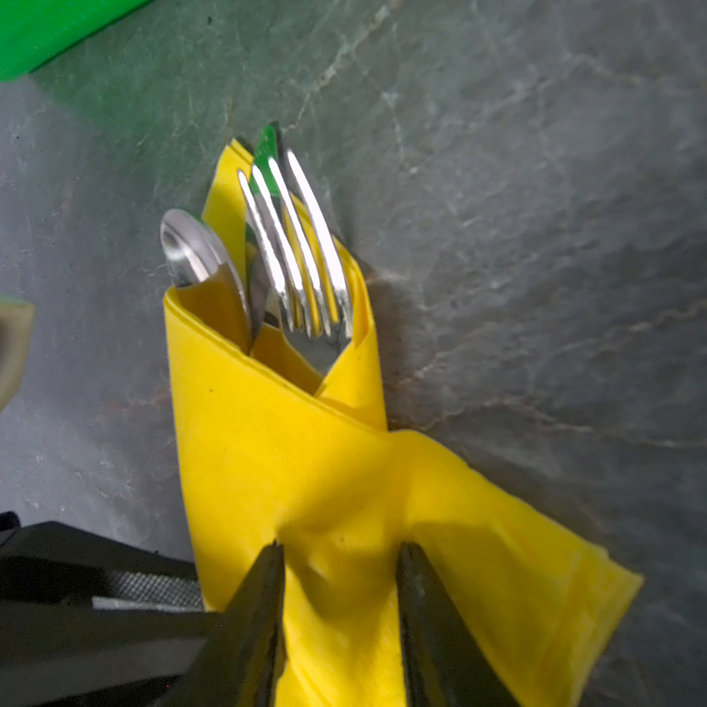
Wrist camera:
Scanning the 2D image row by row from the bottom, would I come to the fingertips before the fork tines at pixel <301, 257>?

Yes.

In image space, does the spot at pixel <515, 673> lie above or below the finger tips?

Below.

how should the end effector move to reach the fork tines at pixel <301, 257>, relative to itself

0.9 centimeters to the left, 5.9 centimeters up, 3.9 centimeters forward.

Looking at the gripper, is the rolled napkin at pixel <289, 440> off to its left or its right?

Left.

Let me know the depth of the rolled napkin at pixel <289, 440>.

About 9.1 centimeters.

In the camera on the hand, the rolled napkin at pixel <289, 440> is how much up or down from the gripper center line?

2.7 centimeters up.

